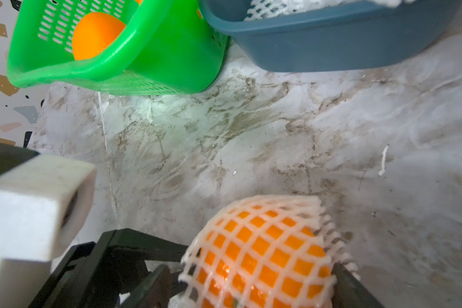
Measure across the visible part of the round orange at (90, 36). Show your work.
True size: about 6.0 cm
Edge pixels: (73, 55), (111, 15)
Apparent size = sqrt((111 - 73)^2 + (55 - 15)^2) = 55 px
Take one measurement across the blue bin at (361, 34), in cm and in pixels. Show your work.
True size: about 12.8 cm
Edge pixels: (215, 29), (445, 29)
Apparent size = 445 - 215 = 230 px
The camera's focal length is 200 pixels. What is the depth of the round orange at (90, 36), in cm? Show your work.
Distance = focal length * true size / apparent size = 200 * 6.0 / 55 = 21.8 cm
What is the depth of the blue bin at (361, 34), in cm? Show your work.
Distance = focal length * true size / apparent size = 200 * 12.8 / 230 = 11.1 cm
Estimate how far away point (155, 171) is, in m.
0.224
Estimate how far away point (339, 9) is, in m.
0.092
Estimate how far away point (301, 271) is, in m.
0.083
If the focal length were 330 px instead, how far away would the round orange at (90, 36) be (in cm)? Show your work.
Distance = focal length * true size / apparent size = 330 * 6.0 / 55 = 36.0 cm
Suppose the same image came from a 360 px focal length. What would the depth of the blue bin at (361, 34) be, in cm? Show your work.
Distance = focal length * true size / apparent size = 360 * 12.8 / 230 = 20.0 cm
